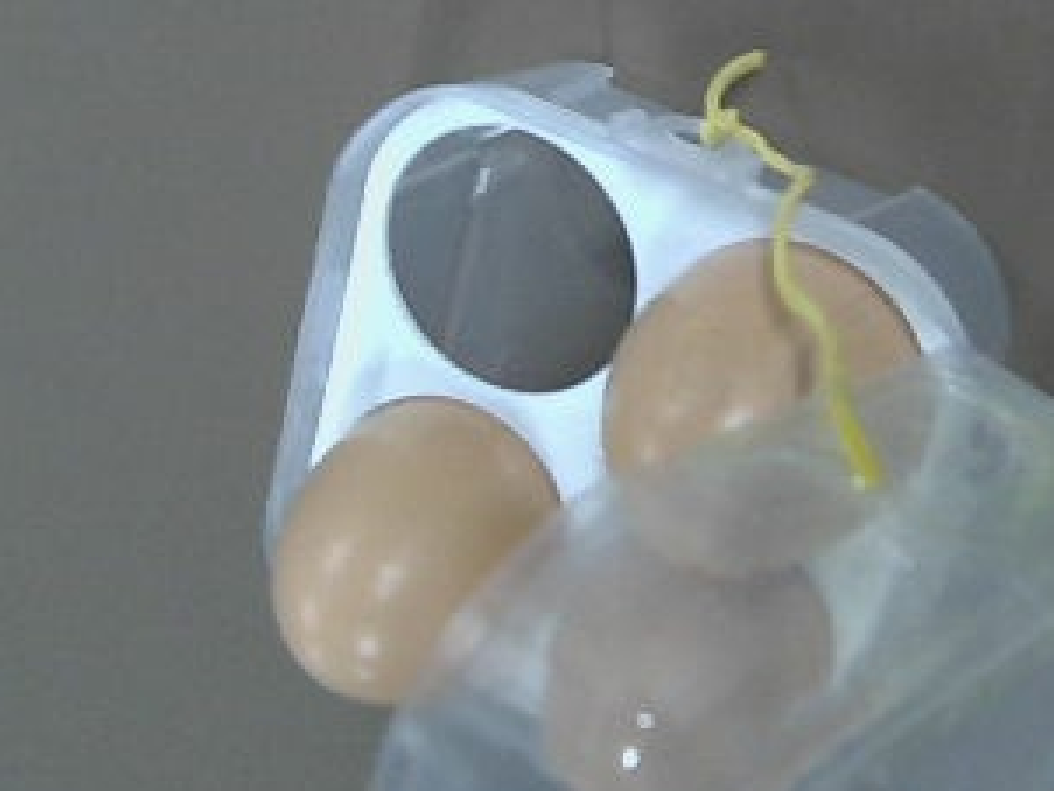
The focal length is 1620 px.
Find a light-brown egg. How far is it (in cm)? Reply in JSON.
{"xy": [428, 495], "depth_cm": 23.9}
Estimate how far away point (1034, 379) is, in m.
0.248
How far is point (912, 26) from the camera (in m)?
0.244
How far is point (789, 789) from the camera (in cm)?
15.1
